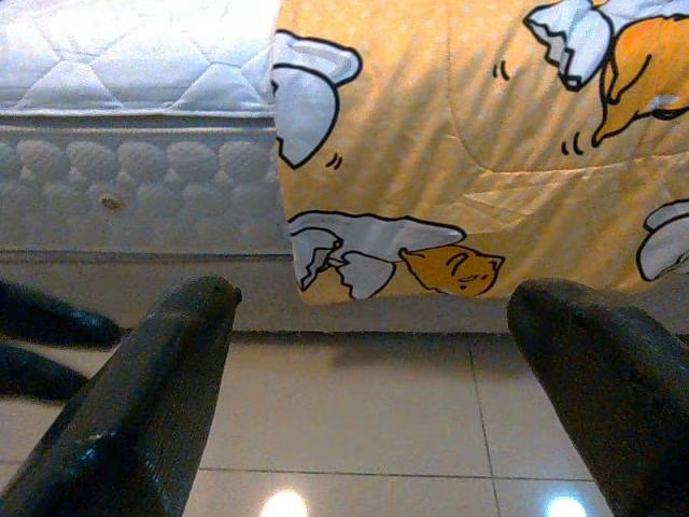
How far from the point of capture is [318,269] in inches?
25.33

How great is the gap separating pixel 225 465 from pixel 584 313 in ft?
2.578

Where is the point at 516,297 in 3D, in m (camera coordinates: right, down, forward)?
(0.040, 0.010, 0.101)

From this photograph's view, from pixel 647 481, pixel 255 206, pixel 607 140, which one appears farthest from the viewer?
pixel 255 206

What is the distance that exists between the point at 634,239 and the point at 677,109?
0.544 feet

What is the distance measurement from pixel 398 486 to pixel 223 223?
50.2cm

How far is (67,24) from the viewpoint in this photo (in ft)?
1.865

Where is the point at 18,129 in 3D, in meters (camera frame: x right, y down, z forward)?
(-0.421, -0.165, 0.572)

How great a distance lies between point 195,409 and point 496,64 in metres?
0.504

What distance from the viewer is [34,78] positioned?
545 mm

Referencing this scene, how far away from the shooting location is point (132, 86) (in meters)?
0.528

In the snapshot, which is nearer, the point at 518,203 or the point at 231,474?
the point at 518,203

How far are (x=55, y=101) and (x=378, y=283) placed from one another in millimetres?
488

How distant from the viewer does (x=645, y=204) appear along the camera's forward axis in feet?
1.742

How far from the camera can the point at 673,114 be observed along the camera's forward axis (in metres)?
0.477

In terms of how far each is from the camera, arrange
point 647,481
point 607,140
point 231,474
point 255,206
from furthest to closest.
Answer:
point 231,474 → point 255,206 → point 607,140 → point 647,481

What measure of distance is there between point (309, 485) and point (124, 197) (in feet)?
1.747

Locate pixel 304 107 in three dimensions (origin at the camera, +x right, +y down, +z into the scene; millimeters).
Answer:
(-45, -175, 516)

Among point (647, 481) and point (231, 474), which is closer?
point (647, 481)

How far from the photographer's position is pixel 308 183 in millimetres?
556

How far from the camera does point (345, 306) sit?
781mm

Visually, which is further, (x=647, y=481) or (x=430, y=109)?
(x=430, y=109)

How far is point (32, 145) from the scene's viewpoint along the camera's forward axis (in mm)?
584
